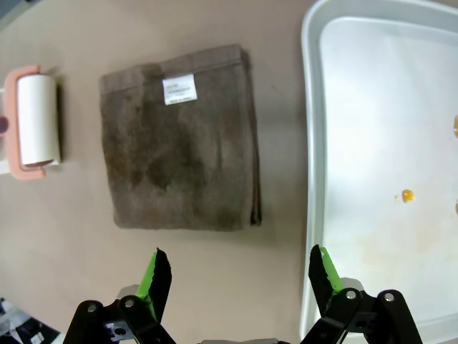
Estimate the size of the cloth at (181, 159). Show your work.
True size ≈ 16.0 cm
Opposite edges: (170, 59), (190, 229)
Size in pixels = √((190 − 170)² + (229 − 59)²) = 171 px
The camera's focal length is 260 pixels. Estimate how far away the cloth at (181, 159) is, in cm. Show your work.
Distance = focal length × true size / size in pixels = 260 × 16.0 / 171 = 24.3 cm
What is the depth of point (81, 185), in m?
0.287
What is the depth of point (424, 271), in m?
0.207
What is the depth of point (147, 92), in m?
0.231
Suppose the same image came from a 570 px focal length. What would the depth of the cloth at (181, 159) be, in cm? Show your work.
Distance = focal length × true size / size in pixels = 570 × 16.0 / 171 = 53.3 cm
